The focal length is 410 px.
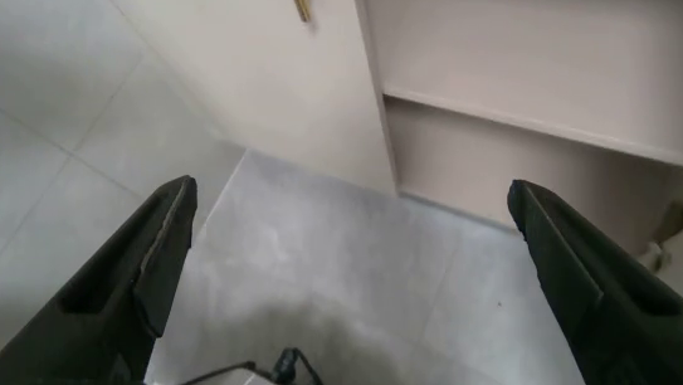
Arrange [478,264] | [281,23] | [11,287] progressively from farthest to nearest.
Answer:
[478,264] → [11,287] → [281,23]

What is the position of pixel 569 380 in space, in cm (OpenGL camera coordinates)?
(39.9, -33.1, -72.8)

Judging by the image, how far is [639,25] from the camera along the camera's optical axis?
516 millimetres

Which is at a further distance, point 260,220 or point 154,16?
point 260,220

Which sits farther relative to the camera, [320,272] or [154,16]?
[320,272]

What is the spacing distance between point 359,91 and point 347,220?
18.01 inches

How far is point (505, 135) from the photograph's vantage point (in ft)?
2.61

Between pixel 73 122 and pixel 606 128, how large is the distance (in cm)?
73.2

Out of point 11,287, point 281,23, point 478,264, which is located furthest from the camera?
point 478,264

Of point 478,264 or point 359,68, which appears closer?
point 359,68

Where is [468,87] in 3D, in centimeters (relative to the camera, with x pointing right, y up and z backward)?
(16.2, 13.5, -53.6)

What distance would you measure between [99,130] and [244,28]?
35.1 centimetres

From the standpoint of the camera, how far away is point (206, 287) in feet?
3.10

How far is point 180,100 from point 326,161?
31.3 centimetres

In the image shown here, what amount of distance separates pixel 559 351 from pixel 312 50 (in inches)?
26.64

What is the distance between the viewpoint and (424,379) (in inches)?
30.53

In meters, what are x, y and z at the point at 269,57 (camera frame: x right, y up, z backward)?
(-0.093, 0.175, -0.531)

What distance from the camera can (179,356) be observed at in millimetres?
896

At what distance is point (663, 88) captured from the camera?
0.48 metres

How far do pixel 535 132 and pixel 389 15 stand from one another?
14.71 inches

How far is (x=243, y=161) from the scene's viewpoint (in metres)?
1.06

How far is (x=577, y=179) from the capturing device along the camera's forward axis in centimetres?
73.5

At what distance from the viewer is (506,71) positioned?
0.53m
